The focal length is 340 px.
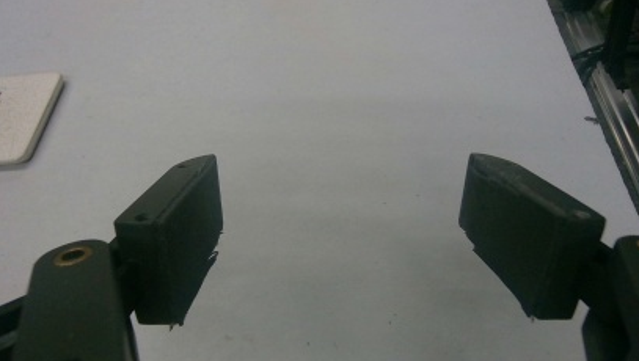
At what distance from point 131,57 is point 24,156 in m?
0.075

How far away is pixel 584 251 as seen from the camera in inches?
2.66

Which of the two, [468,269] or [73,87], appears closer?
[468,269]

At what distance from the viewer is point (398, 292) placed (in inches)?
4.74

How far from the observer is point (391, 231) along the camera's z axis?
0.432 feet

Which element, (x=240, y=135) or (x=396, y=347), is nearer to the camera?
(x=396, y=347)

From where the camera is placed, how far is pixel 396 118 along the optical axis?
0.158 metres

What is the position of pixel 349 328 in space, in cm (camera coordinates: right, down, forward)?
(1.0, 5.0, 11.6)

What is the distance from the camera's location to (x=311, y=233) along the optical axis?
0.439ft

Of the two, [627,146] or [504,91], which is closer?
[504,91]

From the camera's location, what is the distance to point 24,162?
16.2 cm

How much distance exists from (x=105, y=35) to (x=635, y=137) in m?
1.316

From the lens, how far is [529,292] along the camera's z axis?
7.5 cm

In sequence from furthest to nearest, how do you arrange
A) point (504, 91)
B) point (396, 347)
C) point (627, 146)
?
point (627, 146), point (504, 91), point (396, 347)

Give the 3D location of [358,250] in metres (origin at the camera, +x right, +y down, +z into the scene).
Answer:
(0.015, 0.026, 0.129)

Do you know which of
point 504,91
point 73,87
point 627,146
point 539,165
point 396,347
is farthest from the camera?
point 627,146

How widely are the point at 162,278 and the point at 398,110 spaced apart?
0.413ft

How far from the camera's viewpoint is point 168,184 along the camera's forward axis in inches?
3.15

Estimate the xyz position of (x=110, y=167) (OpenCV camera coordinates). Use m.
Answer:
(-0.097, -0.006, 0.157)

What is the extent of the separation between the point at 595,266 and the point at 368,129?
10.3 centimetres

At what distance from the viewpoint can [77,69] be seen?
0.192 metres

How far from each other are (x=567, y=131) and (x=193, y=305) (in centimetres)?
16.9
